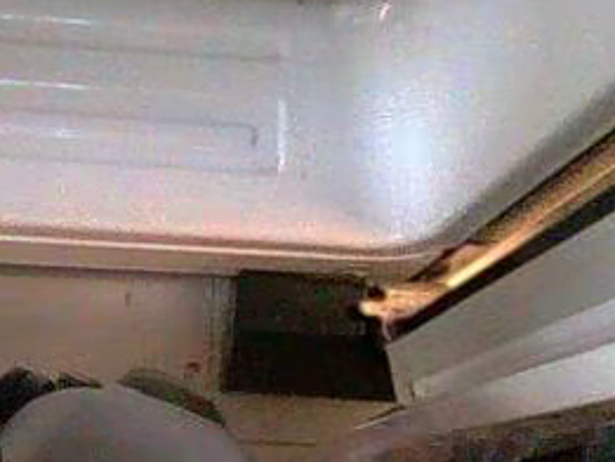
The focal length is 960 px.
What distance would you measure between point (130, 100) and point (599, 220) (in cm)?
23.3

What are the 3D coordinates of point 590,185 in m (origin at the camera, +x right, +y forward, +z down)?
(0.076, 0.271, -0.012)

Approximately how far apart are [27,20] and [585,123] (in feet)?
0.826

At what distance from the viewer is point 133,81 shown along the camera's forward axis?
419 millimetres

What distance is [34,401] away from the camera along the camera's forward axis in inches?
6.09

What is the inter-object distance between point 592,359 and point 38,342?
1.162 feet

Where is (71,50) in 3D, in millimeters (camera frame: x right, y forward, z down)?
(-102, 414, -77)

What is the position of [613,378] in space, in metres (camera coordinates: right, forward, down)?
(0.068, 0.221, 0.034)

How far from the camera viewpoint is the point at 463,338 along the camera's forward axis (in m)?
0.335

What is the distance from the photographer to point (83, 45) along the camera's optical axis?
0.415m

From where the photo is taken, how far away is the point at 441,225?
37.1 cm

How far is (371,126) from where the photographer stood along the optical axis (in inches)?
16.93

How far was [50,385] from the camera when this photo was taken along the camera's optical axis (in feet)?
0.538

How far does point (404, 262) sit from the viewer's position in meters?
0.412

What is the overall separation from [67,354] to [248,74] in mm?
192

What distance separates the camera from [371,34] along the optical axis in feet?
1.432

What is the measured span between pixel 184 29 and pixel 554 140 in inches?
7.95
